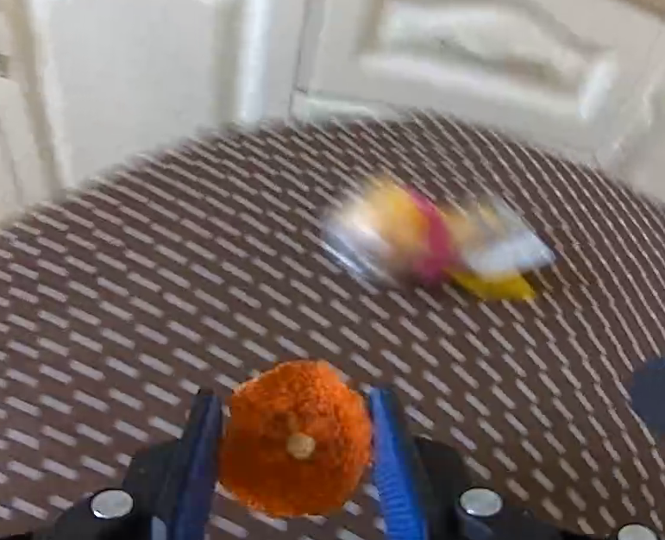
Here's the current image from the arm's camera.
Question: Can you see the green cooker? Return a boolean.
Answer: false

Question: Is it the case that the pale stem nub at (296, 438) is closer to the camera than the surface at (399, 380)? Return a boolean.
Answer: true

